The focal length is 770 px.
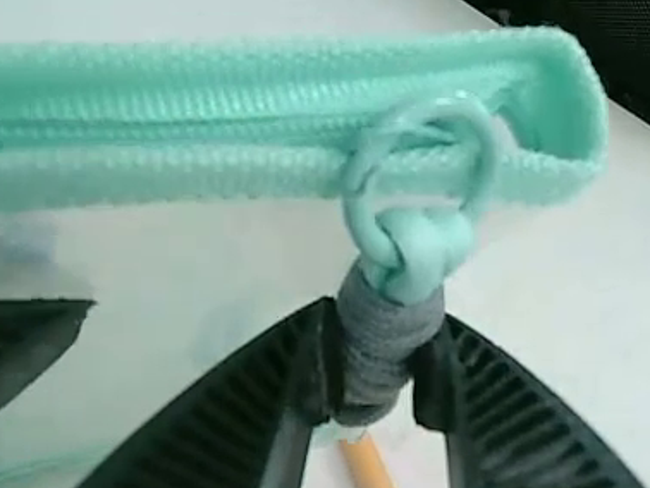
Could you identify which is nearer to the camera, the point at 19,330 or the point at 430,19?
the point at 19,330

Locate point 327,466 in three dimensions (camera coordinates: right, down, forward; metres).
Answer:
(0.001, 0.078, 0.277)

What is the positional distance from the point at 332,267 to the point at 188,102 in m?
0.23

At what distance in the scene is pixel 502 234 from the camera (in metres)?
0.34

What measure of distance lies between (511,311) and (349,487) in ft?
0.33

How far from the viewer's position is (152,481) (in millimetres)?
97

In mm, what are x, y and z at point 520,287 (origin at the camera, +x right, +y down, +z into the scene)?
(84, 19, 330)

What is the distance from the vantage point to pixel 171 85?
0.09m

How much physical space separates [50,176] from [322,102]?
3.1cm

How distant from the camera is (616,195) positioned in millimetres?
370

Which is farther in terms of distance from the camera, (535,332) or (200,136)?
(535,332)

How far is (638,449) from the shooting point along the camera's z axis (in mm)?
300

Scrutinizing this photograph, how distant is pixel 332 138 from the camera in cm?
9.6

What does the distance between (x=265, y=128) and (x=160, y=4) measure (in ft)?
1.04

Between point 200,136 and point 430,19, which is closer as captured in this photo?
point 200,136

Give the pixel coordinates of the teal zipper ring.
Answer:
(423,164)

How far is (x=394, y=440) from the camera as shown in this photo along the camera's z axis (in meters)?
0.29

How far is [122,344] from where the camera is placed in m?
0.28
